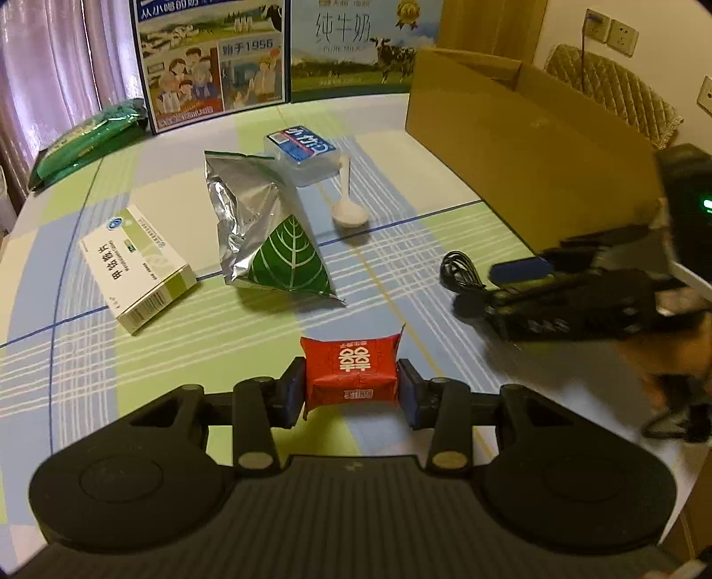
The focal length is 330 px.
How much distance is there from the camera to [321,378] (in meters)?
0.137

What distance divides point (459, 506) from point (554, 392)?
209mm

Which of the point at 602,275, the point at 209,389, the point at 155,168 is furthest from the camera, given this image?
the point at 155,168

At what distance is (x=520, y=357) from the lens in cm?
22.4

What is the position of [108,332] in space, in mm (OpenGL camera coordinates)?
(-195, -38, -210)

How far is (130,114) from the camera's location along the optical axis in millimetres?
356

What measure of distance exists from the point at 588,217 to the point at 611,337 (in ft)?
0.469

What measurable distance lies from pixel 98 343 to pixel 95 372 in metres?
0.026

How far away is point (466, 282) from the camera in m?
0.239

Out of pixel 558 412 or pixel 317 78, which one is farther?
pixel 317 78

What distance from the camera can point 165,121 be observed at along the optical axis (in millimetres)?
395

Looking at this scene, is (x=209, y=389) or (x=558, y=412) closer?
(x=558, y=412)

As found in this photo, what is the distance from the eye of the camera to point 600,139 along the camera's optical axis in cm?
33.2

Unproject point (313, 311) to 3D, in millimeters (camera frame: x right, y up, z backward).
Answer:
(-29, -19, -240)

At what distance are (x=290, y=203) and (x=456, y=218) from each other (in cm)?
16.9

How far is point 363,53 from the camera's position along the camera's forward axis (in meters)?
0.449

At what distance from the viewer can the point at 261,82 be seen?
42.7 cm

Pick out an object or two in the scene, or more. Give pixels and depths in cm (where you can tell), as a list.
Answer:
- open brown cardboard box (525, 147): 25.8 cm
- red snack packet (351, 372): 13.9 cm
- clear plastic box (302, 153)
- white medicine box (137, 267): 22.1 cm
- white spoon (349, 209): 30.6 cm
- green bag (89, 138): 33.2 cm
